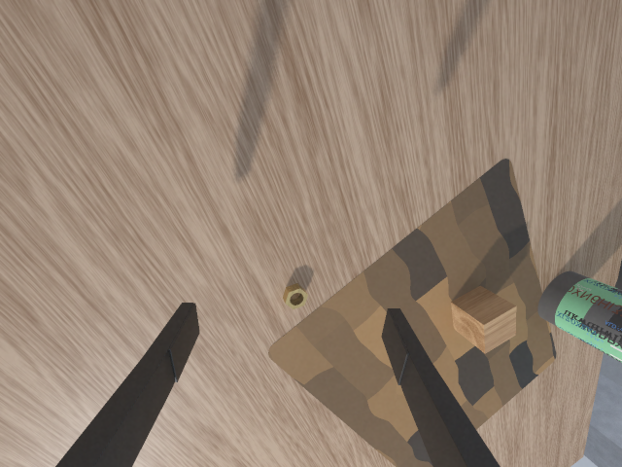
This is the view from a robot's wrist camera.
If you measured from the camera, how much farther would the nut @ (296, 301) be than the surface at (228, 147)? About 3.9 cm
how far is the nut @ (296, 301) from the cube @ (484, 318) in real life About 14.0 cm
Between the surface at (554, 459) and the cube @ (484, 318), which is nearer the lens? The cube @ (484, 318)
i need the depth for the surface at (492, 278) About 23.2 cm
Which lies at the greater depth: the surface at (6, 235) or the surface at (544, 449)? The surface at (544, 449)
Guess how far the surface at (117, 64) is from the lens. About 11.0 cm
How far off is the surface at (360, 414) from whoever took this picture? About 23.4 cm
